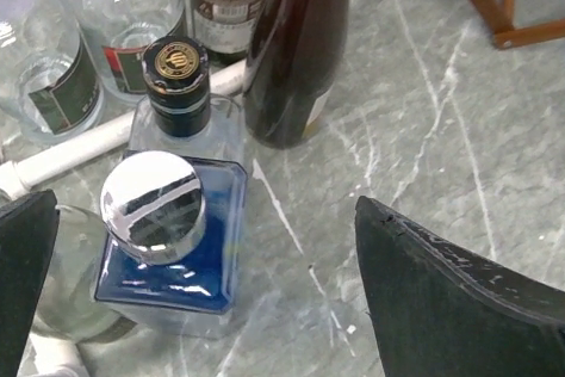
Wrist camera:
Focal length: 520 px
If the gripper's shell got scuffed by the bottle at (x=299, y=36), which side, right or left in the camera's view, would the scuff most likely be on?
Right
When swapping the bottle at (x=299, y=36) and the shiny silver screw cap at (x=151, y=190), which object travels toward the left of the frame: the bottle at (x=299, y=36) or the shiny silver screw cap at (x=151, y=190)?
The bottle
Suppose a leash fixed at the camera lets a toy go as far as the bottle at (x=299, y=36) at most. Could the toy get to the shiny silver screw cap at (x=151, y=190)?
Yes
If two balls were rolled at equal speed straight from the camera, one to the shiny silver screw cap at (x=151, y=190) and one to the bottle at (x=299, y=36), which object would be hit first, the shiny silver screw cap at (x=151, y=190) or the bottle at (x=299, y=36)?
The shiny silver screw cap
